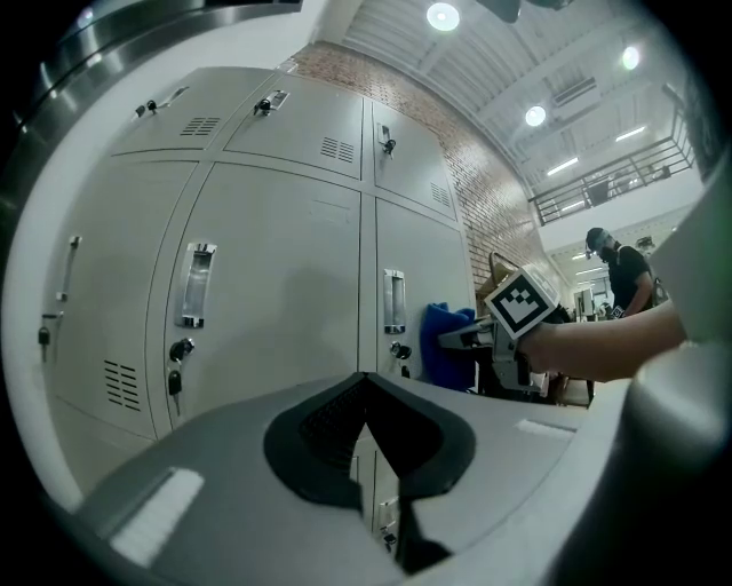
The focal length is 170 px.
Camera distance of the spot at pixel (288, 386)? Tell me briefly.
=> The z-distance from the camera to the spot at pixel (288, 386) is 19.3cm.
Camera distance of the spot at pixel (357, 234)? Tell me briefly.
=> The z-distance from the camera to the spot at pixel (357, 234) is 27.8cm.
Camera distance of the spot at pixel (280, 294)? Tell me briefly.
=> The z-distance from the camera to the spot at pixel (280, 294) is 21.1cm.
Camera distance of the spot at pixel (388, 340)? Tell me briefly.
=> The z-distance from the camera to the spot at pixel (388, 340) is 26.8cm.
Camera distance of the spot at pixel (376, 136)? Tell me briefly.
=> The z-distance from the camera to the spot at pixel (376, 136) is 35.8cm.
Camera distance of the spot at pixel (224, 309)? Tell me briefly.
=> The z-distance from the camera to the spot at pixel (224, 309) is 17.6cm.
